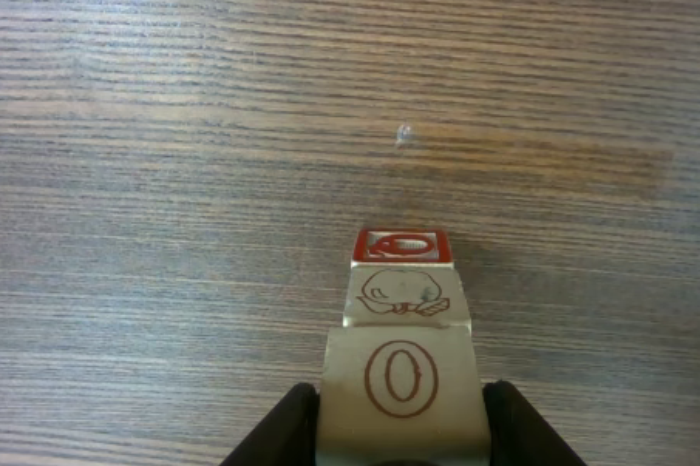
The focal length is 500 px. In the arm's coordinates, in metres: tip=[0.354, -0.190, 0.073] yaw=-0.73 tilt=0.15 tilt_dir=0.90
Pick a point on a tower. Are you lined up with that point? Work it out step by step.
Tower: pixel (402, 297)
Where the gripper would land: (401, 409)
Gap right in the picture ~ 0.000 m
Gap up in the picture ~ 0.011 m
Picture right, in the arm's axes = (cos(yaw), sin(yaw)) = (cos(-0.73), sin(-0.73)) = (0.745, -0.667)
Picture up, in the arm's axes = (-sin(yaw), cos(yaw)) = (0.667, 0.745)
Move = gap right * picture right + gap up * picture up = 0.000 * (0.745, -0.667) + 0.011 * (0.667, 0.745) = (0.007, 0.008) m
Goal = tip + move = (0.354, -0.190) + (0.007, 0.008) = (0.361, -0.182) m
Length of the move = sqrt(0.007**2 + 0.008**2) = 0.011 m
Lined up (within 0.02 m)? 0.011 < 0.02, so yes
